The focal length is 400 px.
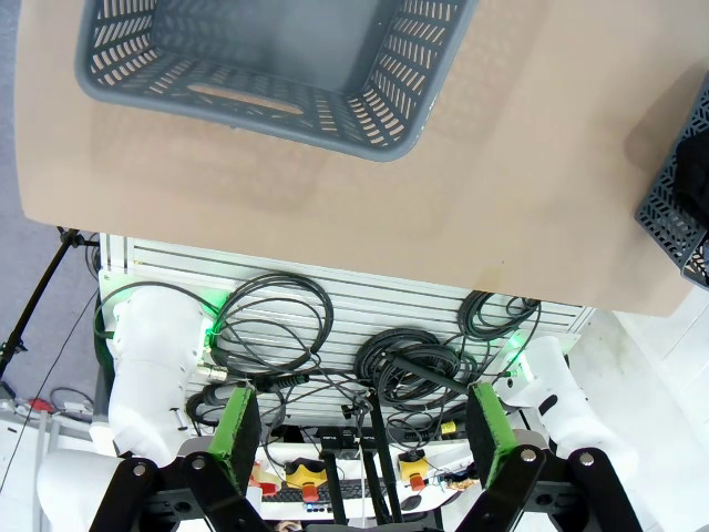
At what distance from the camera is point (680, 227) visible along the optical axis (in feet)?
1.35

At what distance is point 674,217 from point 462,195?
31.9 cm

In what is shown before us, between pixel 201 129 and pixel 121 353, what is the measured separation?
37.8cm

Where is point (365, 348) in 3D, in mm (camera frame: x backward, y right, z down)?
(-771, 22, 156)

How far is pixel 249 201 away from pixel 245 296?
268 millimetres

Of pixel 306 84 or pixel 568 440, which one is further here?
pixel 568 440

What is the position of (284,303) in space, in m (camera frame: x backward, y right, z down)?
(-0.675, -0.118, 0.059)

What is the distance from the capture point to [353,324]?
2.427 ft

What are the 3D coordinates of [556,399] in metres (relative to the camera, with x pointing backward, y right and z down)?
(-0.733, 0.424, 0.273)

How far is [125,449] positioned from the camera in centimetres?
42.4

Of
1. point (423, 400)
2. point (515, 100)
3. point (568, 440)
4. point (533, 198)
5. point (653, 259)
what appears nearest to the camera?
point (515, 100)

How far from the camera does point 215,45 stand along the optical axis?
0.29m

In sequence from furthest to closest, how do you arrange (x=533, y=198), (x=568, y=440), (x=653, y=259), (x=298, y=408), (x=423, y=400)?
(x=423, y=400), (x=298, y=408), (x=568, y=440), (x=653, y=259), (x=533, y=198)

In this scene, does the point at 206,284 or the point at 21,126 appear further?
the point at 206,284

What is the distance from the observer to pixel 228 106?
8.98 inches

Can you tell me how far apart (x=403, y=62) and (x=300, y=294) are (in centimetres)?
46.7

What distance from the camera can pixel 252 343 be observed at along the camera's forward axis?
71.9cm

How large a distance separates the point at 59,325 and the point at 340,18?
185.7cm

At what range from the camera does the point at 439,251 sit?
1.564ft

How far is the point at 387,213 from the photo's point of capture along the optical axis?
0.43m

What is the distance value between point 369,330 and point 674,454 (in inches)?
63.72

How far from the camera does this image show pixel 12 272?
4.200 feet
